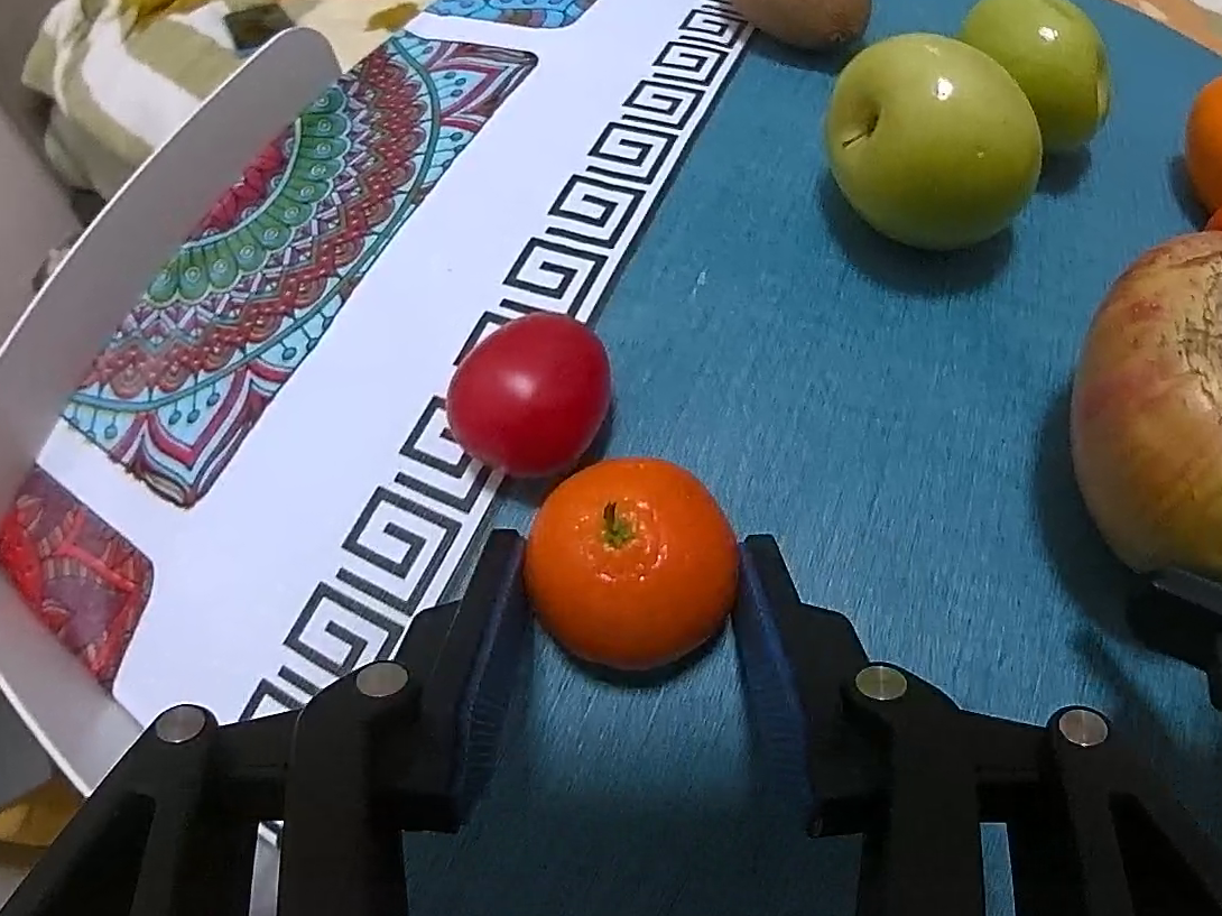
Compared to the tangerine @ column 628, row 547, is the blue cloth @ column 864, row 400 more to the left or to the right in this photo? right
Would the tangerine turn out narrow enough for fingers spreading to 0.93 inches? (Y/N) N
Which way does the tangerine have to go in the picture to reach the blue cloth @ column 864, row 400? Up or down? up
